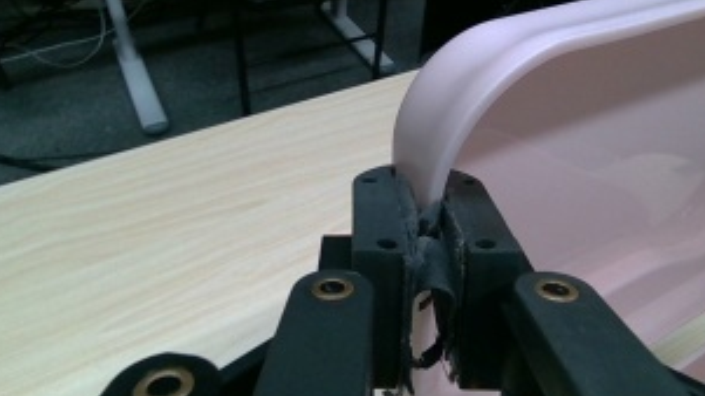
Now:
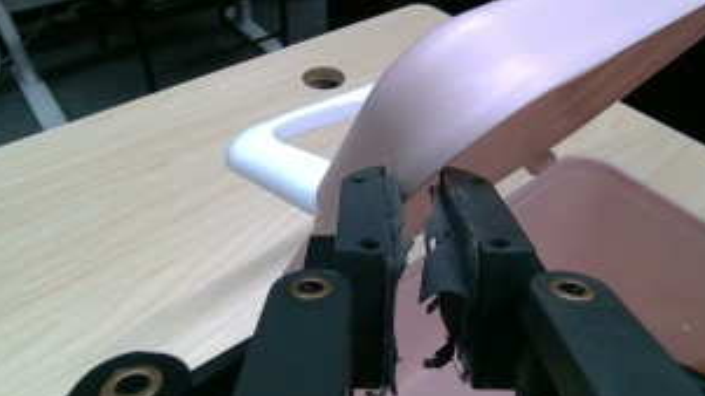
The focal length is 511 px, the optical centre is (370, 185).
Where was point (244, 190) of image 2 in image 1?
hidden
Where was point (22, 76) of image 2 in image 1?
[122, 50]
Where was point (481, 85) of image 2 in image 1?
moved
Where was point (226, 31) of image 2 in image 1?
[320, 23]
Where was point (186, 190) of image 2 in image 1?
[279, 240]
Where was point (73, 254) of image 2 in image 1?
[155, 302]
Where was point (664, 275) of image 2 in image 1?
out of view
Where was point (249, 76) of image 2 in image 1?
[355, 105]
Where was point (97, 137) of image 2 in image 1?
[191, 160]
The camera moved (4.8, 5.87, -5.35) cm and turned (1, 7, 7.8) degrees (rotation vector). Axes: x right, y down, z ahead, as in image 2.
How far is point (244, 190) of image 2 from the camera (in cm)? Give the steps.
Match in image 1: hidden, so can't triangulate
Depth by eye ≈ 45.4 cm
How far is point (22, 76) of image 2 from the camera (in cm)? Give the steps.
Match in image 1: (122, 50)
Lens distortion: small
With the camera's turn undone = (122, 50) rotated by (-1, -7, -7.8) degrees = (24, 92)
Shift in y = 92 - 76 = 16 px
Pixels from centre = 92 - 185 = -93 px
Depth = (focal length × move down - pixels from centre × move ahead) / shift = (511 × 5.87 - (-93) × (-5.35)) / 16 = (2999.57 - 497.55) / 16 = 2502.02 / 16 = 156.4 cm
